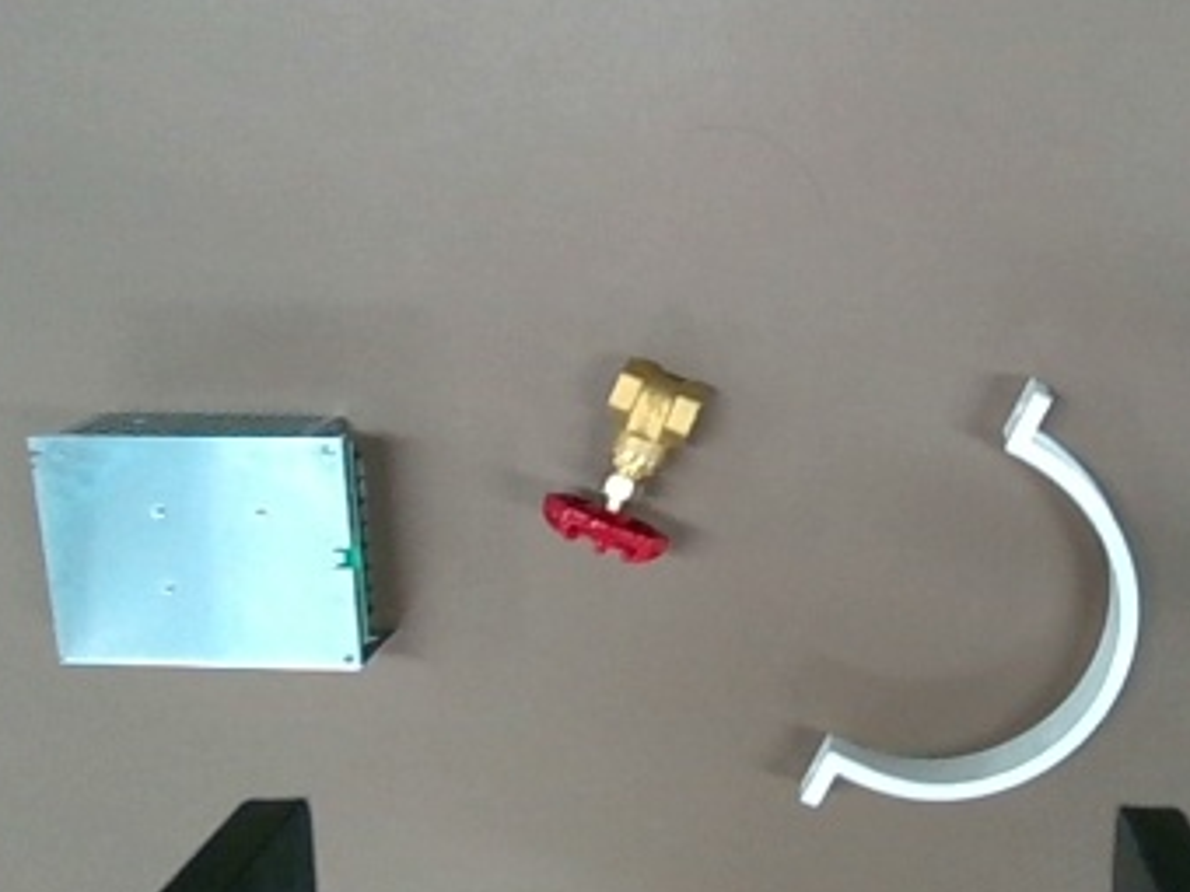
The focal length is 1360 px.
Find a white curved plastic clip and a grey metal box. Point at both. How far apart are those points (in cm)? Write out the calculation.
White curved plastic clip: pixel (1034, 753), depth ≈ 55.4 cm
Grey metal box: pixel (201, 529), depth ≈ 54.0 cm
Gap in the image plane ≈ 34.8 cm
Depth gap = 55.4 - 54.0 = 1.4 cm
Straight-line distance = √(gap in the image plane² + depth gap²) = √(34.8² + 1.4²) = 34.8 cm
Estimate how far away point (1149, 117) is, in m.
0.520
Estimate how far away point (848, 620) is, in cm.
56.9
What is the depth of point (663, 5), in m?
0.522
